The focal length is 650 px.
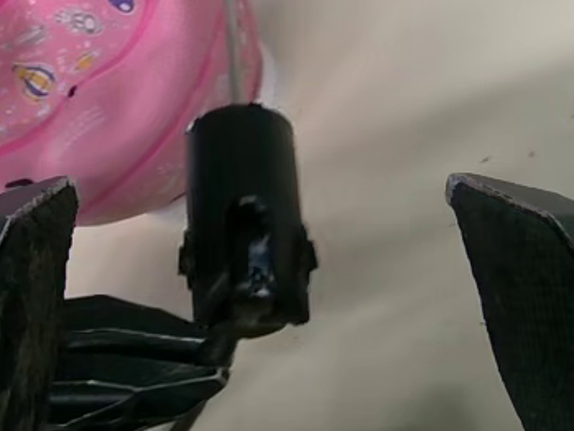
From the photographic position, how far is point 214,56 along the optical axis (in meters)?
0.264

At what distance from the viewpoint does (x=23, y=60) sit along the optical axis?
11.37 inches

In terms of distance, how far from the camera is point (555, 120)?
0.214 meters

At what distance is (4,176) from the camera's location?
0.978ft

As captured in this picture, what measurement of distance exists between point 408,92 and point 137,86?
111 millimetres

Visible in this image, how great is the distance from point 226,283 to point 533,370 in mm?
52

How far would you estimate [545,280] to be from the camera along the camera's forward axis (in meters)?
0.082

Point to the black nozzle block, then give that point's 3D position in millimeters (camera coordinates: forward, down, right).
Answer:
(244, 213), at (108, -1, -7)

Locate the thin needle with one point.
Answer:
[234,50]

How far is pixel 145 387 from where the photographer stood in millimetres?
145

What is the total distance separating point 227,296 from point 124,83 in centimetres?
17.3

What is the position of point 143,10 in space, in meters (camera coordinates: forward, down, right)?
(0.252, -0.084, -0.058)

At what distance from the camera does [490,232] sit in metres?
0.097

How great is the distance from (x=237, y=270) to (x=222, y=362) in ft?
0.144

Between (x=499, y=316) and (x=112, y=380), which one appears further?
(x=112, y=380)

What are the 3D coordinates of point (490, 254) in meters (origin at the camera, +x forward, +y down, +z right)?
(0.097, 0.005, 0.029)

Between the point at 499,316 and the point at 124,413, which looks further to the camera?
the point at 124,413

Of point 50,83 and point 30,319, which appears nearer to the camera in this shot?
point 30,319

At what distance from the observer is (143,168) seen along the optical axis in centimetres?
27.5
